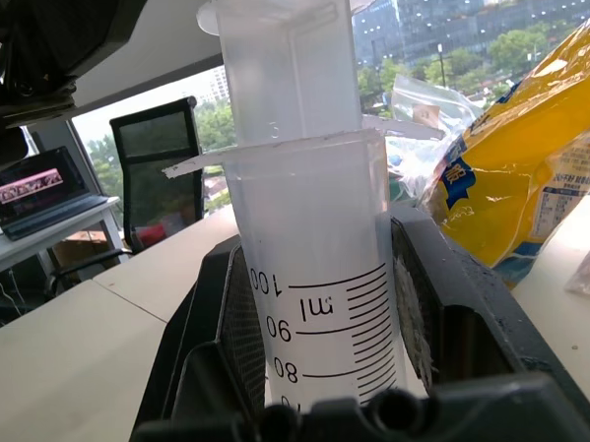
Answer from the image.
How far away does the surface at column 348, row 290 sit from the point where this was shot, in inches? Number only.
3.2
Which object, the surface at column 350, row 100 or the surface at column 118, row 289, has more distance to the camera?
surface at column 118, row 289
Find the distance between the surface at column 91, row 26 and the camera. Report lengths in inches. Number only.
4.0
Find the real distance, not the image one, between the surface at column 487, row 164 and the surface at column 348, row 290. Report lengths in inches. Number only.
9.5
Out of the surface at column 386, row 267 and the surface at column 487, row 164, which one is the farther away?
surface at column 487, row 164
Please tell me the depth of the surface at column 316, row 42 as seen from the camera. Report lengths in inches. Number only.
3.0
